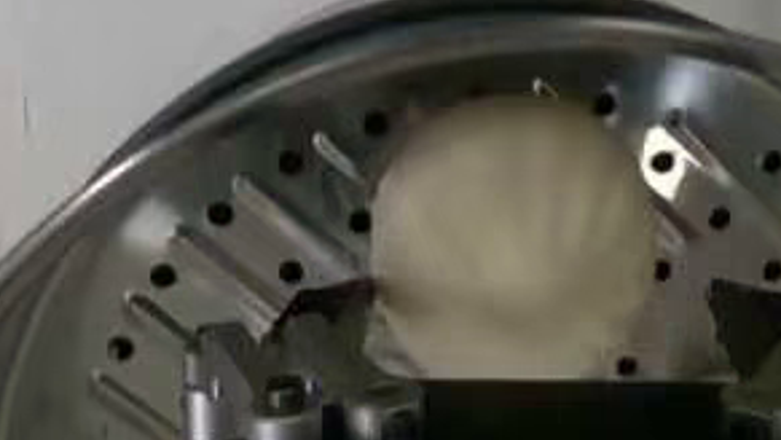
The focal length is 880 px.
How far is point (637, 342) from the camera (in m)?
0.259
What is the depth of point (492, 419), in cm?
15.3
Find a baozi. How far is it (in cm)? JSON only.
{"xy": [508, 237], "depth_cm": 20.5}
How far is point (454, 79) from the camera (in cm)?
23.4
